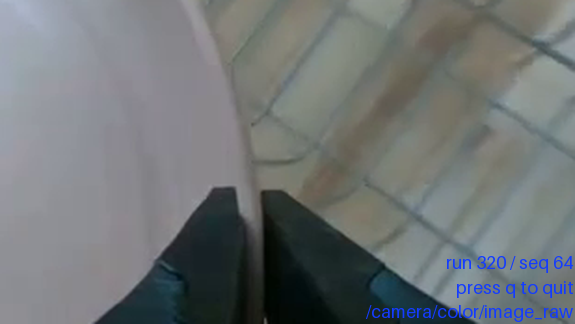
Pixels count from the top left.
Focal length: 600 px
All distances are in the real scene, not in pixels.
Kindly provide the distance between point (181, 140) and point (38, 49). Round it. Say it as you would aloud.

four centimetres

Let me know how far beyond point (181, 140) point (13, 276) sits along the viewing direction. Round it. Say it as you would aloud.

two centimetres

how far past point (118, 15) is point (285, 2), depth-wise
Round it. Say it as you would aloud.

nineteen centimetres

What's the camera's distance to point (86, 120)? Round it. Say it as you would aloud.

thirteen centimetres

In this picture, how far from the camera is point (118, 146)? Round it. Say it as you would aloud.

thirteen centimetres

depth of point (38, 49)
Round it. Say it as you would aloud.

thirteen centimetres

